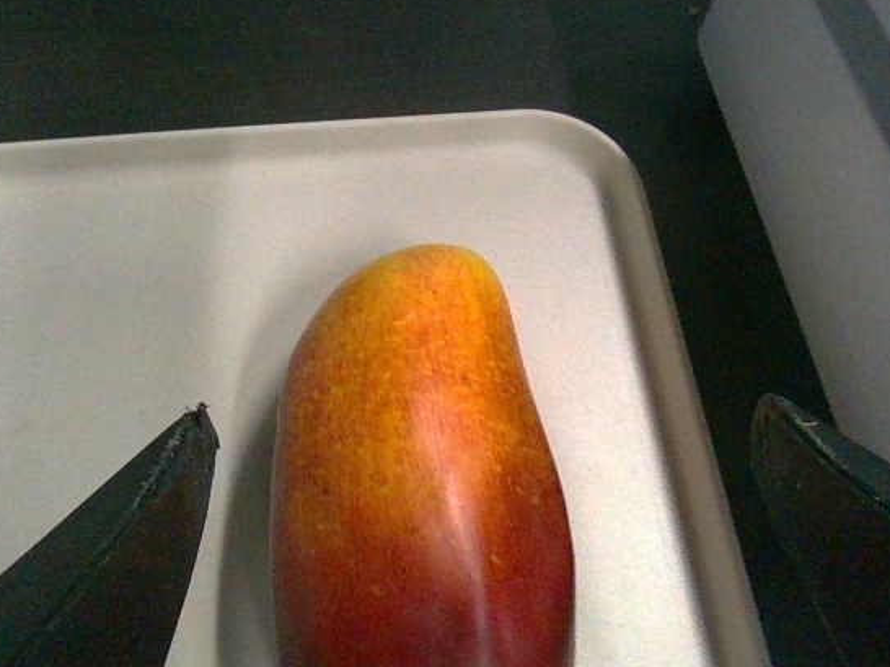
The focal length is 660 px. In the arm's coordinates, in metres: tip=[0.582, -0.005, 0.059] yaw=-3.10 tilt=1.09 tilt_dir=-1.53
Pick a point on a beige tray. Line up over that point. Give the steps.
Beige tray: at (48, 309)
Where the gripper would land: (476, 469)
Error right in the picture ≈ -0.121 m
Error up in the picture ≈ 0.068 m
Picture right, in the arm's axes = (cos(yaw), sin(yaw)) = (cos(-3.10), sin(-3.10)) = (-0.999, -0.042)
Picture up, in the arm's axes = (-sin(yaw), cos(yaw)) = (0.042, -0.999)
Move = error right · picture right + error up · picture up = -0.121 · (-0.999, -0.042) + 0.068 · (0.042, -0.999) = (0.124, -0.063) m
Target = tip + move = (0.582, -0.005) + (0.124, -0.063) = (0.706, -0.068) m
Length of the move = √(0.124² + (-0.063)²) = 0.139 m
Lined up to begin with (within 0.02 m)? 0.139 ≥ 0.02, so no
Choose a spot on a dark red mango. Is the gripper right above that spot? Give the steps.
Dark red mango: at (422, 472)
Where the gripper would land: (476, 469)
Error right in the picture ≈ -0.009 m
Error up in the picture ≈ -0.001 m
Picture right, in the arm's axes = (cos(yaw), sin(yaw)) = (cos(-3.10), sin(-3.10)) = (-0.999, -0.042)
Picture up, in the arm's axes = (-sin(yaw), cos(yaw)) = (0.042, -0.999)
Move = error right · picture right + error up · picture up = -0.009 · (-0.999, -0.042) + (-0.001) · (0.042, -0.999) = (0.009, 0.001) m
Target = tip + move = (0.582, -0.005) + (0.009, 0.001) = (0.591, -0.004) m
Length of the move = √(0.009² + 0.001²) = 0.009 m
Lined up (within 0.02 m)? 0.009 < 0.02, so yes
